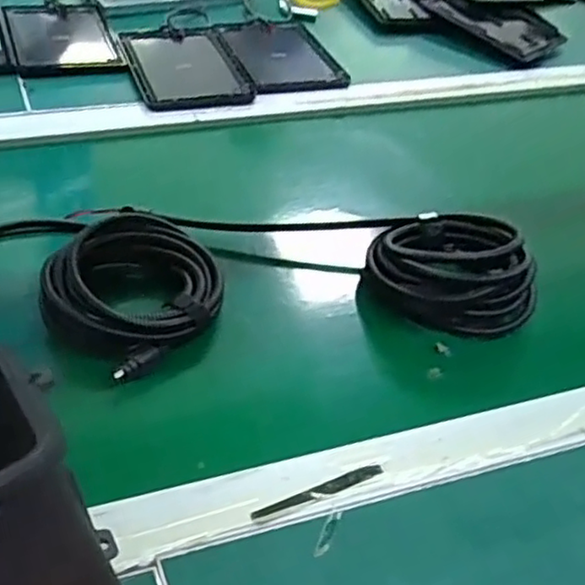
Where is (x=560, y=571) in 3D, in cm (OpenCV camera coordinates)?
(15.7, 16.5, 40.2)

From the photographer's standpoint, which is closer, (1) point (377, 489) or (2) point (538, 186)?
(1) point (377, 489)

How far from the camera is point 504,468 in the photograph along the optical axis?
1.424 feet

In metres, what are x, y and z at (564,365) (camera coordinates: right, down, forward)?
(0.363, 0.102, 0.953)

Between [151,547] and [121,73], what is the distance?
1.772 ft

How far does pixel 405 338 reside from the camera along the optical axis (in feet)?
1.761

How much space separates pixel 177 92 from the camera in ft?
2.319

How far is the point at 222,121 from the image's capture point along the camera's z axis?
0.706 metres

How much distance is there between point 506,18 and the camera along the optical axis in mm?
950

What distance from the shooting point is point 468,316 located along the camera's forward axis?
0.522 meters

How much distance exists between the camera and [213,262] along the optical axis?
51.3 centimetres

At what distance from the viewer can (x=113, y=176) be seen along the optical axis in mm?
690

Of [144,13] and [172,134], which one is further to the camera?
[144,13]

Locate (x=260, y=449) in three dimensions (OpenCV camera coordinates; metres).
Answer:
(-0.023, 0.113, 0.478)

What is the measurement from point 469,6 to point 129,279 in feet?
2.171

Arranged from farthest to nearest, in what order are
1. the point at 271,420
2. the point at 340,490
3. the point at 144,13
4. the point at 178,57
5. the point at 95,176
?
the point at 144,13 > the point at 178,57 > the point at 95,176 > the point at 271,420 > the point at 340,490

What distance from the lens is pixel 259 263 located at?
0.566 metres

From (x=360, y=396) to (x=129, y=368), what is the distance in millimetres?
185

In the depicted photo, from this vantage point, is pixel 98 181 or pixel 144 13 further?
pixel 144 13

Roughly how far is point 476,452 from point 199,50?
54.4cm

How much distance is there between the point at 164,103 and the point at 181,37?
0.144 metres

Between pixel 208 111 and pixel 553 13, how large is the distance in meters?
0.624

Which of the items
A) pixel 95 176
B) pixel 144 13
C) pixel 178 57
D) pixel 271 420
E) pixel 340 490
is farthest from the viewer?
pixel 144 13
